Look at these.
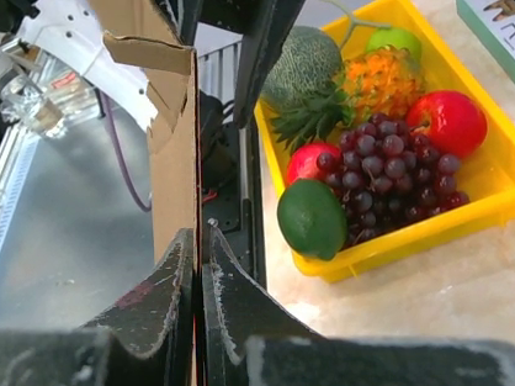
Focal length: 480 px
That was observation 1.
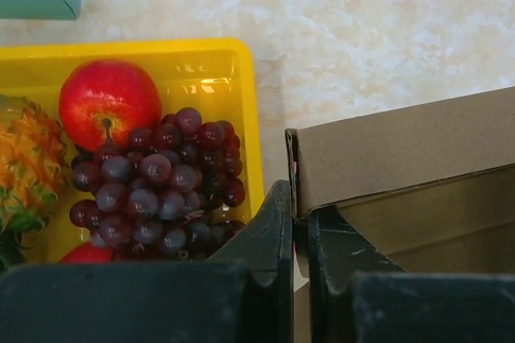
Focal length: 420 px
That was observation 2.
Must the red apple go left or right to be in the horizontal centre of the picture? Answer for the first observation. left
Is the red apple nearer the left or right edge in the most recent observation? left
